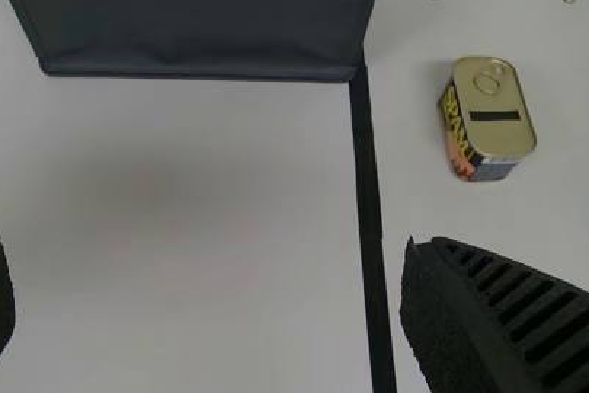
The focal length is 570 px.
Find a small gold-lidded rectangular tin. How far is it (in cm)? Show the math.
Pixel: (485, 114)
Edge pixels: (466, 57), (501, 177)
Size in pixels = sqrt((501 - 466)^2 + (177 - 57)^2) = 125 px
Physical size: about 10.7 cm
Distance = focal length * physical size / size in pixels = 570 * 10.7 / 125 = 48.8 cm
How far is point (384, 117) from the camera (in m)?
0.52
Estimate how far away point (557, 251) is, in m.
0.47
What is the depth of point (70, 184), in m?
0.48
